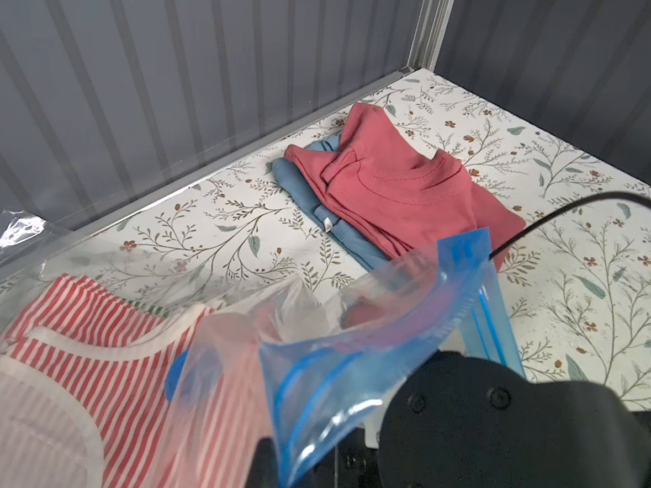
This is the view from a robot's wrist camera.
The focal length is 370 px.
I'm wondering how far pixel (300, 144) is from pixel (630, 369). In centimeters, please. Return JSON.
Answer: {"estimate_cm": 44.5}
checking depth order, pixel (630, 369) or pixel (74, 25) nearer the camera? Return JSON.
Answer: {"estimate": "pixel (74, 25)"}
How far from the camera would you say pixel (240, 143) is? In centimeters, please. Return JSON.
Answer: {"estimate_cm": 57.2}
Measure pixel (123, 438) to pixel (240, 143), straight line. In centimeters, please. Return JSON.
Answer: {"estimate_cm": 41.6}
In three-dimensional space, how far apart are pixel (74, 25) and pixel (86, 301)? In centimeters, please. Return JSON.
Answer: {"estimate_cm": 25.6}
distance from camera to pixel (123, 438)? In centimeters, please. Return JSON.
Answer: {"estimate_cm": 28.0}
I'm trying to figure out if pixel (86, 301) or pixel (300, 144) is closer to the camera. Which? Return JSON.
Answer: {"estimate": "pixel (86, 301)"}
